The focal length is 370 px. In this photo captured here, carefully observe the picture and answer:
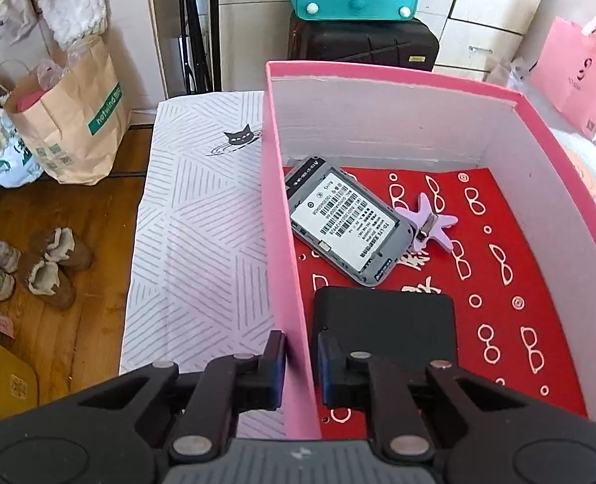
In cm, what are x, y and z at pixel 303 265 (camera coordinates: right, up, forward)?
(0.4, -1.6, 24.9)

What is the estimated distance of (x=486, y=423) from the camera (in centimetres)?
6.2

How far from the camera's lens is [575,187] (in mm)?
208

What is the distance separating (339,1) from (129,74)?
2.371 feet

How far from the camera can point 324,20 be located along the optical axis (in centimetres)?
75.1

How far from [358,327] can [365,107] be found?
159 mm

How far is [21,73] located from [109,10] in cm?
39.6

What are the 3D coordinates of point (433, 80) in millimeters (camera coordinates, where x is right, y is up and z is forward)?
(104, 125, 254)

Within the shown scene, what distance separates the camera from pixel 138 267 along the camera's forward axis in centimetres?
24.7

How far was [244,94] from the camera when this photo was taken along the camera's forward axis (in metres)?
0.362

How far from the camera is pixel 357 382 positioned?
95 millimetres

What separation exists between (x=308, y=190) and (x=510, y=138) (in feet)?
0.581

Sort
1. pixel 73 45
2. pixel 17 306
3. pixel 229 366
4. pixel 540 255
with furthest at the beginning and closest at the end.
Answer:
pixel 17 306 → pixel 73 45 → pixel 540 255 → pixel 229 366

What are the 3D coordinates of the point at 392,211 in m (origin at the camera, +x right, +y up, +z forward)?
(0.069, 0.023, 0.267)

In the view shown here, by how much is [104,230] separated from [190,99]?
0.817m

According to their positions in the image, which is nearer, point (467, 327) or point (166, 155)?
point (467, 327)

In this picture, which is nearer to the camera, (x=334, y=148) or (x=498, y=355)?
(x=498, y=355)

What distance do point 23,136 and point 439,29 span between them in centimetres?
124.9

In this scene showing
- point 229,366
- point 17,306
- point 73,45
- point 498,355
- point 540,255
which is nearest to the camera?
point 229,366

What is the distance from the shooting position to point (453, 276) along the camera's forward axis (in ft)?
0.825

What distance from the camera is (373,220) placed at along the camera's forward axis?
263 millimetres

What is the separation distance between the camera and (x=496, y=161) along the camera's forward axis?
0.958 feet

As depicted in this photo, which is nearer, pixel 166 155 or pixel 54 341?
pixel 166 155
